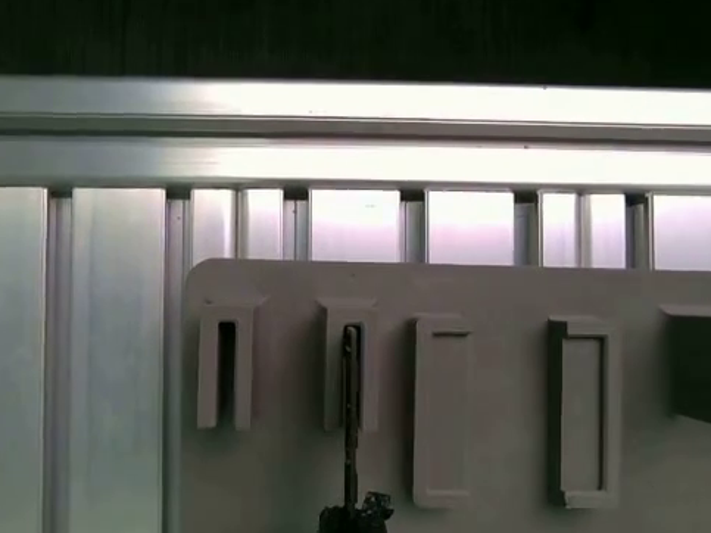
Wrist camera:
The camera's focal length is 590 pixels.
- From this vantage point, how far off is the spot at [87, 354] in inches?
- 7.3 inches from the camera.
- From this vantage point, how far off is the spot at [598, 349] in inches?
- 7.5 inches from the camera.
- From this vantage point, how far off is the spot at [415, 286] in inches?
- 7.6 inches from the camera.
